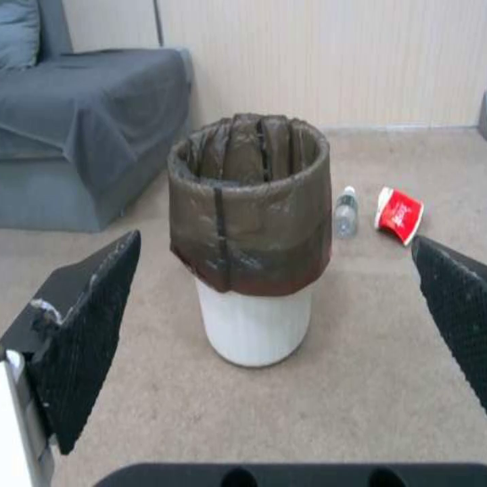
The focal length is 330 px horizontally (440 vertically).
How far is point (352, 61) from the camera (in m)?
1.343
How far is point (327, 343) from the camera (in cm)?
56.9
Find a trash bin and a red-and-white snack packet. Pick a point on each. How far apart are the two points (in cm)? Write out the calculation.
Trash bin: pixel (251, 187), depth ≈ 40.0 cm
Red-and-white snack packet: pixel (398, 215), depth ≈ 78.5 cm
Offset in the image plane ≈ 35.9 cm
Depth offset = 78.5 - 40.0 = 38.5 cm
Distance = sqrt(offset in the image plane^2 + depth offset^2) = sqrt(35.9^2 + 38.5^2) = 52.6 cm
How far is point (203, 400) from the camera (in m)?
0.507
